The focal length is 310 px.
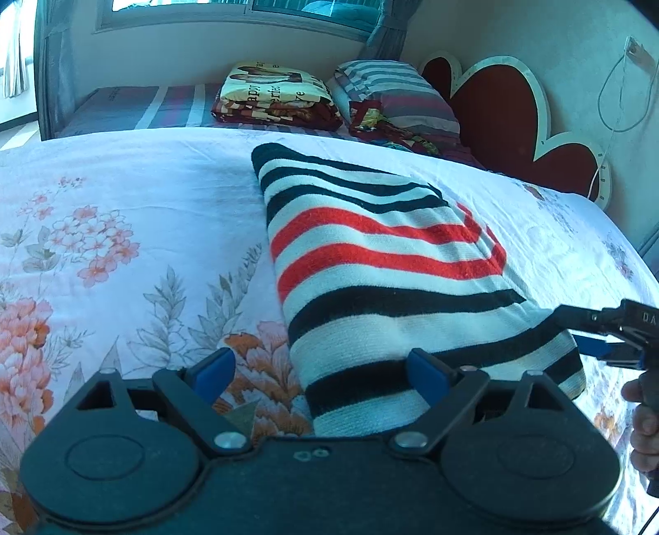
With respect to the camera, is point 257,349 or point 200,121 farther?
point 200,121

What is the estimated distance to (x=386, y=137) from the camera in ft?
3.740

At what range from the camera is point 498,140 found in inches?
45.50

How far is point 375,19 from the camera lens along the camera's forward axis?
131.9 centimetres

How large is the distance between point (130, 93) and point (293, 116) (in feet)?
2.986

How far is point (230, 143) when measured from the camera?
13.61 inches

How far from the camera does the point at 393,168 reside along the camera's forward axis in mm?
415

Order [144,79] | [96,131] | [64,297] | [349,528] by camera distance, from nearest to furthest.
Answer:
[349,528] < [64,297] < [96,131] < [144,79]

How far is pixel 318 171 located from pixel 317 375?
187mm

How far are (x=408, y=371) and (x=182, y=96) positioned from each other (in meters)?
1.508

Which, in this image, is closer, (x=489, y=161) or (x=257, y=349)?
(x=257, y=349)

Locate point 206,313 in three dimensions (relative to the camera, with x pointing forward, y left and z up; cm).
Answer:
(18.9, 7.6, -2.3)

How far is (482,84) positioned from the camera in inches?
45.45

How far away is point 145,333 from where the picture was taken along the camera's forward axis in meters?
0.167

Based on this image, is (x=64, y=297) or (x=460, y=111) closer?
(x=64, y=297)

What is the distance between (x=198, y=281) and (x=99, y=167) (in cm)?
22.0

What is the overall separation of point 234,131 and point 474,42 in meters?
1.692

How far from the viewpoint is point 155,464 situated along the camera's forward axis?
0.159ft

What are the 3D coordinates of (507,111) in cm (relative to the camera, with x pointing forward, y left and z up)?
(107.0, -86.3, 77.6)

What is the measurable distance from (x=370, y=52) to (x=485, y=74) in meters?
0.665

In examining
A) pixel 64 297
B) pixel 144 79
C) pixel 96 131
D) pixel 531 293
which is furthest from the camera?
pixel 144 79

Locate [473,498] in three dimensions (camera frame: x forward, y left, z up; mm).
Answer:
(41, -28, -41)

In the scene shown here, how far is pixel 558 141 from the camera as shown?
0.866 metres
